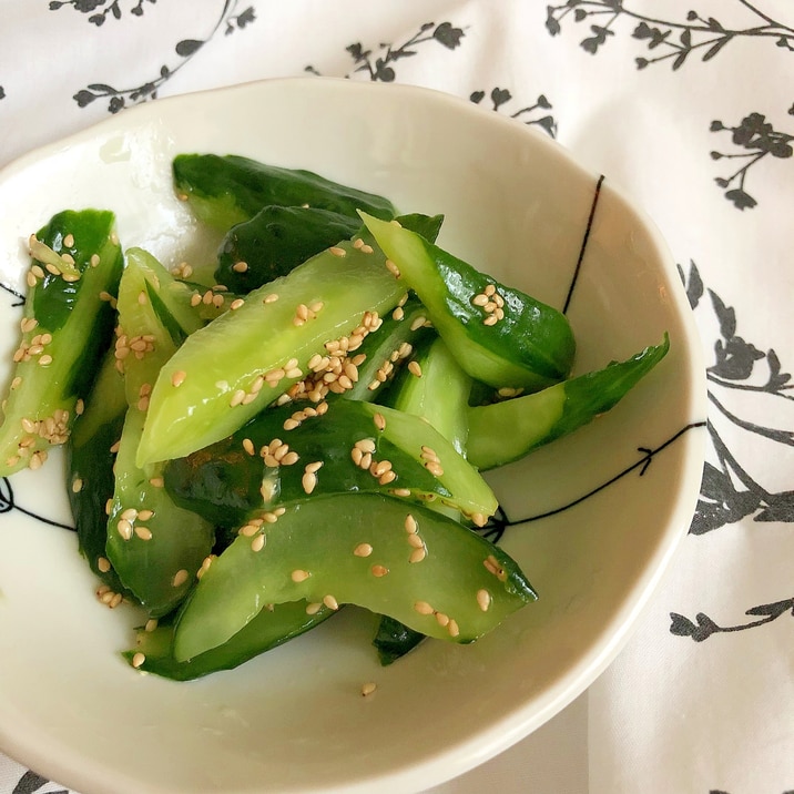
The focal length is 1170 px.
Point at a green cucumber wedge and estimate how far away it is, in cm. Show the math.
Position in the image: (357, 570)
Opposite edges: (201, 580), (517, 567)
Size in the image = sqrt((517 - 201)**2 + (580 - 567)**2) = 316 px
Real size ~ 5.2 cm
Depth = focal length * real size / size in the image = 1170 * 5.2 / 316 = 19.3 cm
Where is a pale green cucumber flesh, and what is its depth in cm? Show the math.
Position in the image: (260, 350)
Opposite edges: (138, 455), (382, 255)
Size in the image = sqrt((382 - 138)**2 + (455 - 255)**2) = 315 px
Real size ~ 5.3 cm
Depth = focal length * real size / size in the image = 1170 * 5.3 / 315 = 19.7 cm
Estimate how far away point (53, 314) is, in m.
0.222
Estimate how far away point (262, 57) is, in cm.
29.1
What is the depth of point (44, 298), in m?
0.223
